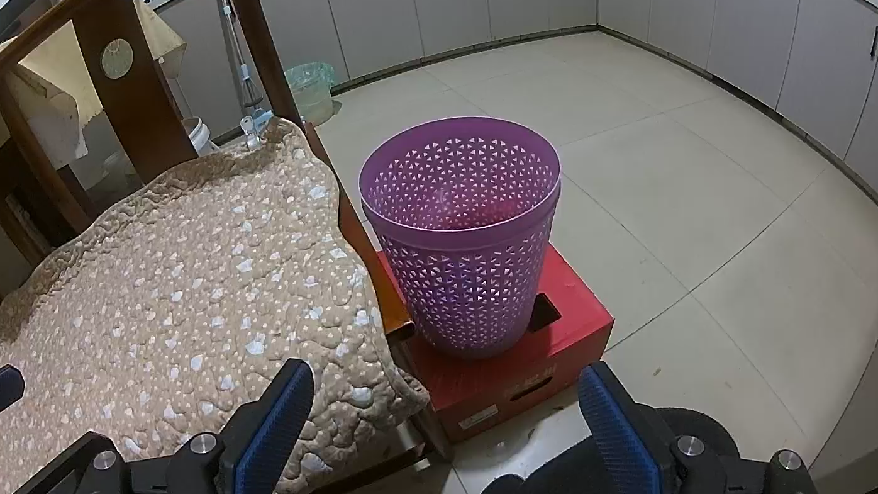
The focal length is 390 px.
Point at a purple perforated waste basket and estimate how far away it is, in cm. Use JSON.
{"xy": [462, 233], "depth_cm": 31.5}
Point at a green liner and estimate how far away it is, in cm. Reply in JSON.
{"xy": [311, 88], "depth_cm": 133.3}
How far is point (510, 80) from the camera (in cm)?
149.6
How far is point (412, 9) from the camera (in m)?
1.48
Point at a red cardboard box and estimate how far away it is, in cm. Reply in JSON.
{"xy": [516, 360], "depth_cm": 51.5}
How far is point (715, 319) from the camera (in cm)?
66.5
